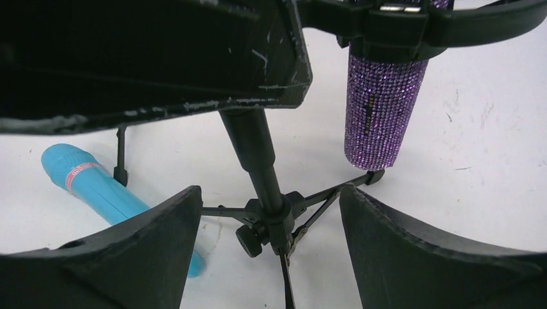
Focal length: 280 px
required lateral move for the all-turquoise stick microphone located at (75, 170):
left
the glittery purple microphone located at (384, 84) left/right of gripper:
right
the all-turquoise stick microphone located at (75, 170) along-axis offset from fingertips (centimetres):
8.4
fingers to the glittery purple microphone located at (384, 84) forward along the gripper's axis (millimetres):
26
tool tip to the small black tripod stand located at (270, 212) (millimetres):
26
